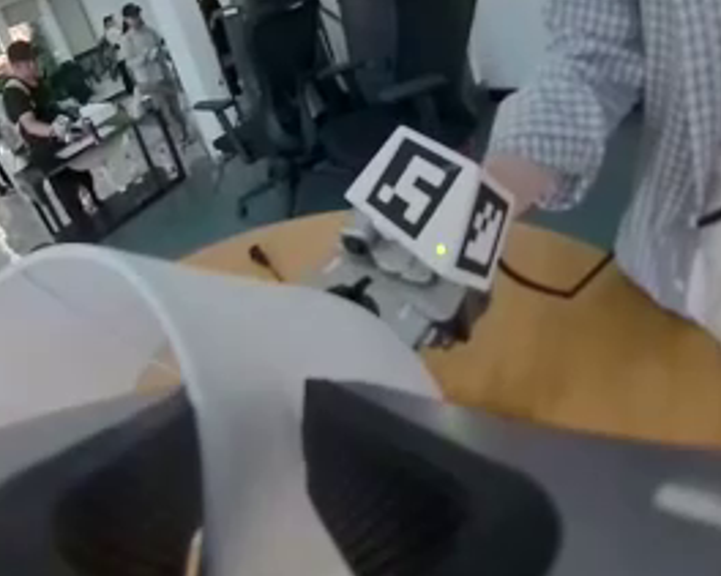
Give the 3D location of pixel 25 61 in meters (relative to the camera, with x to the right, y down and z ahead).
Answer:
(-2.152, -1.427, 1.814)

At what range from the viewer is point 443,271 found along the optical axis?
9.62 inches

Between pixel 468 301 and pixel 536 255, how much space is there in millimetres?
359

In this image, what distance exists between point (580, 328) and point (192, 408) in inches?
19.77

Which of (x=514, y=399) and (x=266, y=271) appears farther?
(x=266, y=271)

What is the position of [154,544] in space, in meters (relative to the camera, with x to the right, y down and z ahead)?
(-0.044, 0.064, 0.086)

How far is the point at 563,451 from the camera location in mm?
80

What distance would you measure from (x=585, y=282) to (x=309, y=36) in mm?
1513

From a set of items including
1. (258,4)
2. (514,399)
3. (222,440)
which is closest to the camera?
(222,440)

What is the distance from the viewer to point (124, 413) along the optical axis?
8.6 centimetres

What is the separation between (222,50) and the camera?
7.429ft

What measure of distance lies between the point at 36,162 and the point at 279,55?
1.726m

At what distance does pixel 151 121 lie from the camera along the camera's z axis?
7.770ft

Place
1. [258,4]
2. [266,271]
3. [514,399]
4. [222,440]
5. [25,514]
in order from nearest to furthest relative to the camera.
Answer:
[25,514], [222,440], [514,399], [266,271], [258,4]

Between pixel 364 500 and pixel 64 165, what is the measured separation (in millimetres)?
2566

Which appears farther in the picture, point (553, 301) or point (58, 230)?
point (58, 230)

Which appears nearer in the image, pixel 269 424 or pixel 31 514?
pixel 31 514

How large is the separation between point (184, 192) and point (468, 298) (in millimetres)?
2499

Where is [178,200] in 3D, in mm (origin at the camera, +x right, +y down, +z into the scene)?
(-1113, -520, 2338)

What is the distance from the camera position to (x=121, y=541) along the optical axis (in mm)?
74

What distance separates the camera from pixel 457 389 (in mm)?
482

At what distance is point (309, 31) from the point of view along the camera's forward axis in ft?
4.917

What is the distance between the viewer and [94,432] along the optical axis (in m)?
0.075
